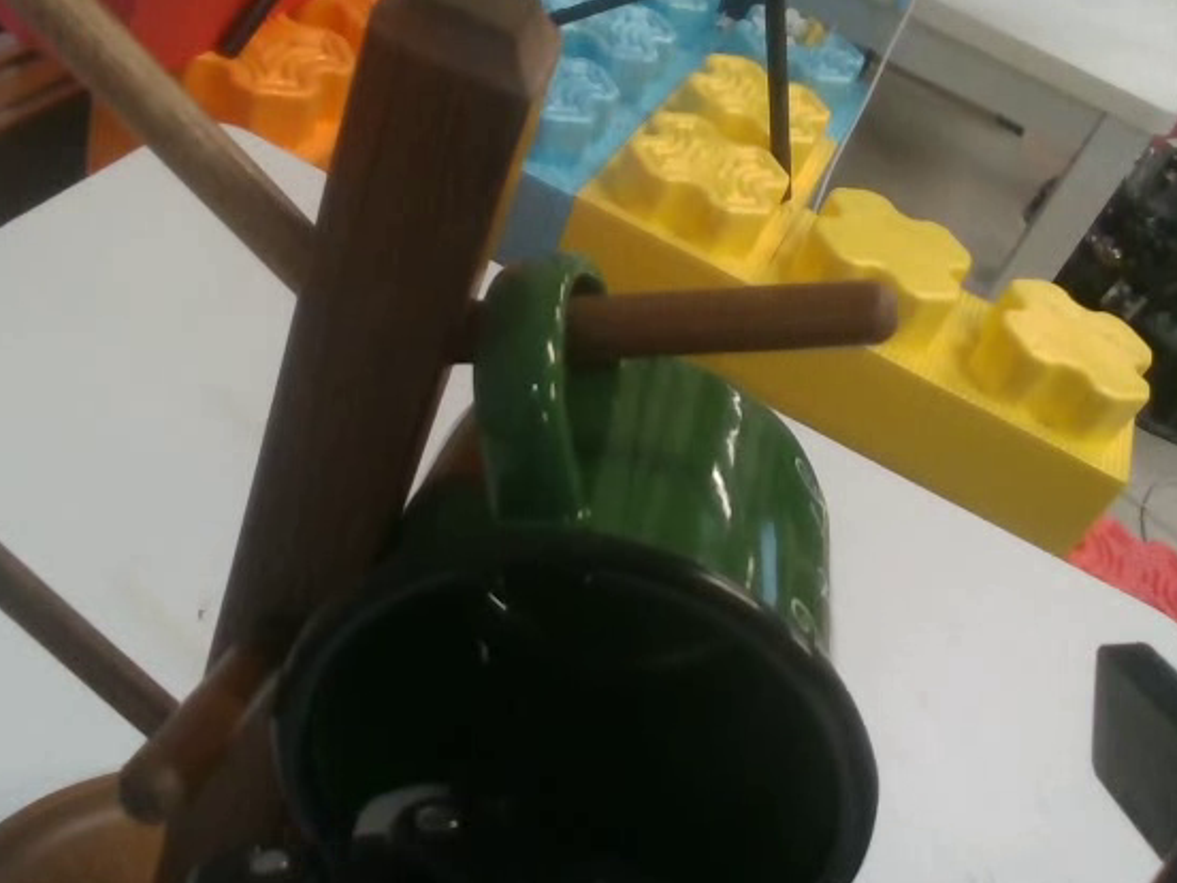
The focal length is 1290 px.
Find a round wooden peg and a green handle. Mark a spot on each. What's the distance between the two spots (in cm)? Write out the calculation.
Round wooden peg: at (747, 314), depth ≈ 15.6 cm
Green handle: at (529, 393), depth ≈ 15.5 cm
Gap across the image ≈ 2.8 cm
Depth gap = 15.6 - 15.5 = 0.1 cm
Total distance = √(gap across the image² + depth gap²) = √(2.8² + 0.1²) = 2.8 cm
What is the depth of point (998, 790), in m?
0.529
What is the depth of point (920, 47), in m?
1.223
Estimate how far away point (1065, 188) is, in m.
1.274
